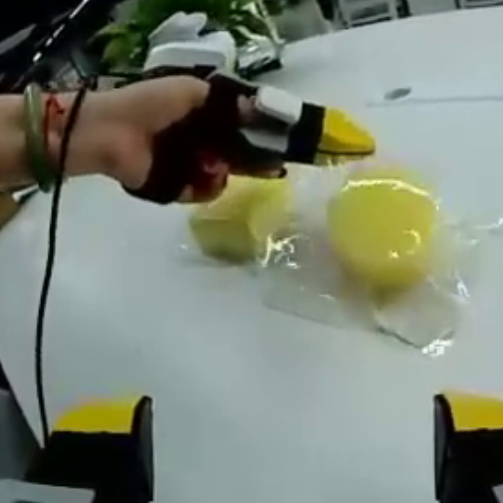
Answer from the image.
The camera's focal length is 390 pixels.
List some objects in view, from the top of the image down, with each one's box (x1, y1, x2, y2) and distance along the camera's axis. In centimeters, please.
green bracelet: [24, 83, 59, 192]; 21.3 cm
yellow round object: [328, 168, 437, 291]; 25.8 cm

